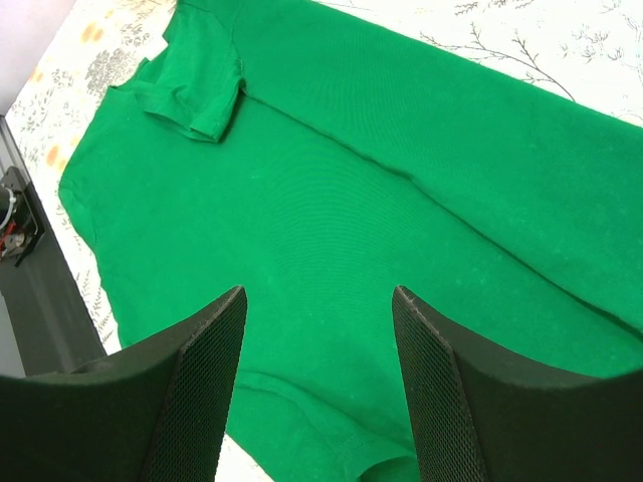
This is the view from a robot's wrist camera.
1. how far from the t-shirt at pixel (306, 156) are the gripper tips right now
A: 202 mm
B: 350 mm
A
